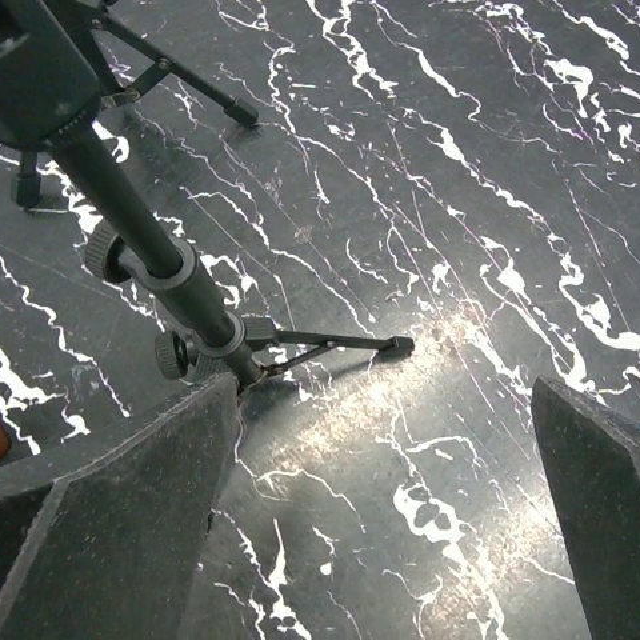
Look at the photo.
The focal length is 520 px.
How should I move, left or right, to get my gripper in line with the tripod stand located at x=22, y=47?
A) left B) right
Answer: A)
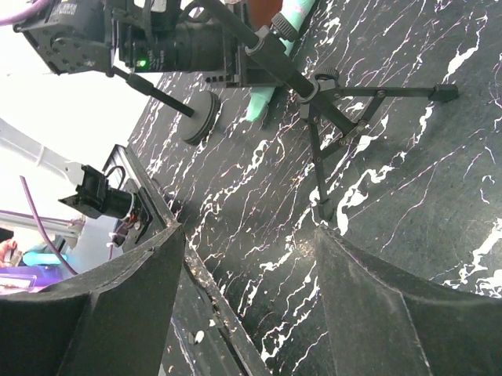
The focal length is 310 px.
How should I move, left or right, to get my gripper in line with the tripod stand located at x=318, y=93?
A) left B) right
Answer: B)
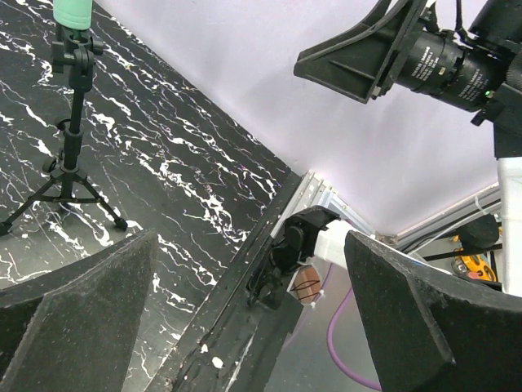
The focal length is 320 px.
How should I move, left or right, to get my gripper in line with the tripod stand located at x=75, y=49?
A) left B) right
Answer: A)
